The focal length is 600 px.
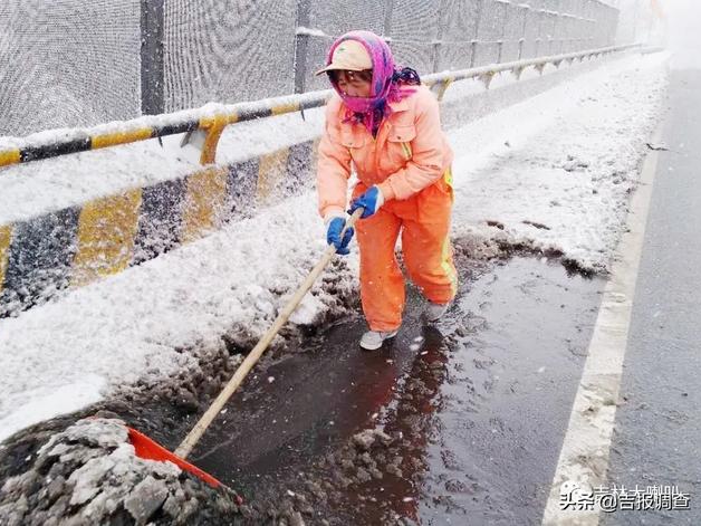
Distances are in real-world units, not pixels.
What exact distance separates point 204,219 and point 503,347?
74.0 inches

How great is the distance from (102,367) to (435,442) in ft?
5.06

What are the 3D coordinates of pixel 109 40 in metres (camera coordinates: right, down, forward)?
(-1.26, -1.17, 3.17)

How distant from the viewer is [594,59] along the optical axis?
21721 mm

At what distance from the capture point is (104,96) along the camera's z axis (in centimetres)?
328

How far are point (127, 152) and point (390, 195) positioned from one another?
55.8 inches

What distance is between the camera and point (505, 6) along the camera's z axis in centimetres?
1122

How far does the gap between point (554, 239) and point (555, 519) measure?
2966 mm

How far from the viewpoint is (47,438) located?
7.37 feet

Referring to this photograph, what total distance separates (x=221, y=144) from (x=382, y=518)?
8.32 ft

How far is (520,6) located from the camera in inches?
484

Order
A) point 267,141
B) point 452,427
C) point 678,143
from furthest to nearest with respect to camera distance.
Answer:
point 678,143, point 267,141, point 452,427

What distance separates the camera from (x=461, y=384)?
2.96 meters

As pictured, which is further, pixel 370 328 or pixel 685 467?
pixel 370 328

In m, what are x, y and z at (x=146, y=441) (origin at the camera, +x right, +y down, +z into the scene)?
(-0.69, 0.60, 2.03)

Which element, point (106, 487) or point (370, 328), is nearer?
point (106, 487)

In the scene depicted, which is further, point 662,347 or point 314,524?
point 662,347

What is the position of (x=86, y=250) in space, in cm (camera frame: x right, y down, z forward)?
(-123, -6, 280)

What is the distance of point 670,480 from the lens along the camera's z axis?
2.40 m

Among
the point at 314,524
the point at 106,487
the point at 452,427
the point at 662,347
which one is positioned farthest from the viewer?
the point at 662,347

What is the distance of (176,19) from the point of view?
11.2 feet

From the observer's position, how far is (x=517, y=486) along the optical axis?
2.33 metres

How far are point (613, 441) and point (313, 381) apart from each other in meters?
1.38
